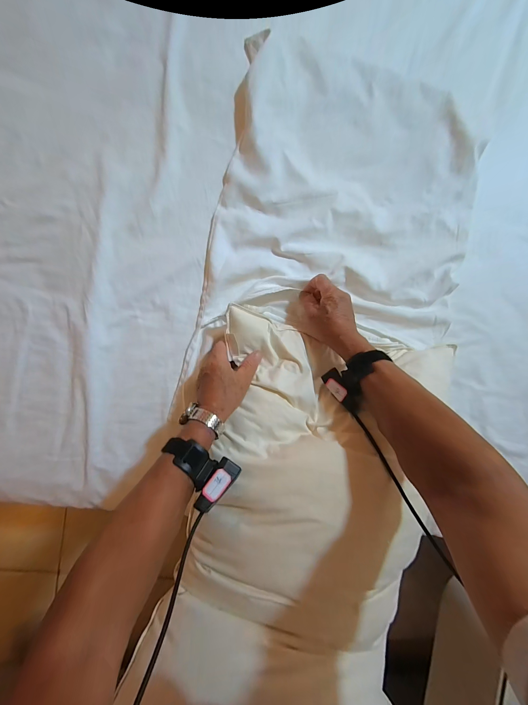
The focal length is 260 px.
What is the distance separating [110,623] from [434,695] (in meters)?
1.144

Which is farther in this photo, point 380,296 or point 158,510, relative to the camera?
point 380,296

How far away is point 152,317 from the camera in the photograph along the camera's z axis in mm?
503

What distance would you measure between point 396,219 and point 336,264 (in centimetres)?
16.4

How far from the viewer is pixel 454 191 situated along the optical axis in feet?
1.758

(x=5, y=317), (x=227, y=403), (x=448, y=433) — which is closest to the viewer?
(x=448, y=433)

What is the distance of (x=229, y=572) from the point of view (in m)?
0.374

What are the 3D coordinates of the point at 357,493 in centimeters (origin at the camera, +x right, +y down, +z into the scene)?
(12.8, 19.2, 36.0)

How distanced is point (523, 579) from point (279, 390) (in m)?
0.302

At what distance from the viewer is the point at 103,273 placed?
18.77 inches

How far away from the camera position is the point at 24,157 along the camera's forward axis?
0.470 metres

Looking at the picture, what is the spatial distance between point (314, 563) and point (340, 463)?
132 millimetres

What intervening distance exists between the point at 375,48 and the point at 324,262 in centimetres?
42.4

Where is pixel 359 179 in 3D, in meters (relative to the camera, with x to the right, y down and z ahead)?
(0.190, -0.342, 0.524)

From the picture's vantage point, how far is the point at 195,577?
0.406 metres

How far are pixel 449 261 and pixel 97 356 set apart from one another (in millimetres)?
708

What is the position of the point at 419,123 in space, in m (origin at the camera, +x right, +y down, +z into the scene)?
(0.307, -0.452, 0.522)

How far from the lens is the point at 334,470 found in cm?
36.2

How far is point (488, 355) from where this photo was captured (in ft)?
1.898

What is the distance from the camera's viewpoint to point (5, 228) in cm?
47.3

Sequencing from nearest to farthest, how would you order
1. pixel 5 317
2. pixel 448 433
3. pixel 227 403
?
pixel 448 433 < pixel 227 403 < pixel 5 317

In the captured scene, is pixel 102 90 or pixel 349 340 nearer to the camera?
pixel 349 340

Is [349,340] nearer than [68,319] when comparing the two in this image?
Yes
